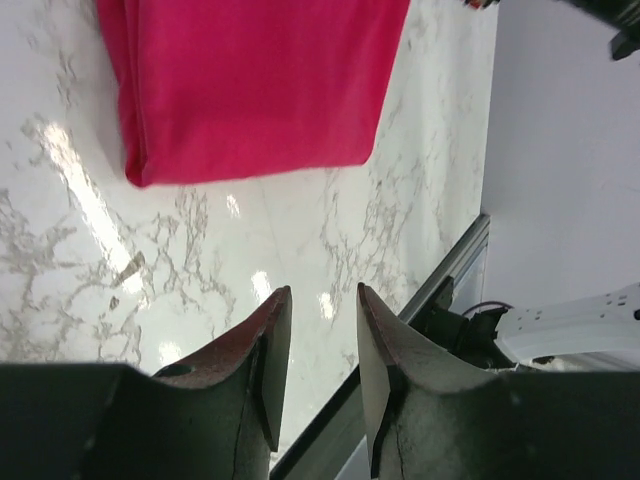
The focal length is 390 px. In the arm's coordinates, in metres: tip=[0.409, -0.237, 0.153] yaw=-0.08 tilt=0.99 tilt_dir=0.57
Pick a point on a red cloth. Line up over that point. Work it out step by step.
Red cloth: pixel (238, 89)
Where the gripper would land: (142, 223)
Offset right in the image ≈ 0.058 m
Offset up in the image ≈ 0.075 m
Image right, in the arm's axes = (cos(yaw), sin(yaw)) = (cos(-0.08), sin(-0.08)) = (0.997, -0.080)
Image up, in the arm's axes = (-sin(yaw), cos(yaw)) = (0.080, 0.997)
Move = offset right × image right + offset up × image up = 0.058 × (0.997, -0.080) + 0.075 × (0.080, 0.997) = (0.064, 0.070) m
Target = tip + move = (0.409, -0.237) + (0.064, 0.070) = (0.473, -0.167) m
Length of the move = √(0.064² + 0.070²) = 0.095 m
Lined up already (within 0.02 m)? 0.095 ≥ 0.02, so no
